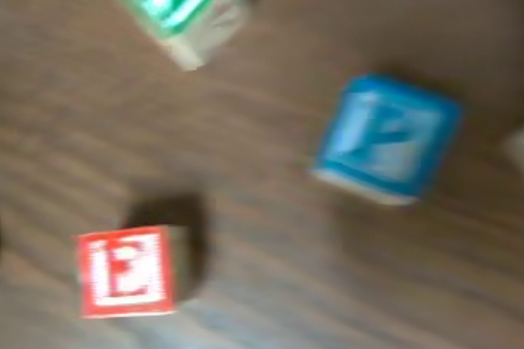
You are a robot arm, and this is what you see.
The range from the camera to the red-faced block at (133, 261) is 0.165 m.
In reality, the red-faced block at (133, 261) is 0.039 m wide.
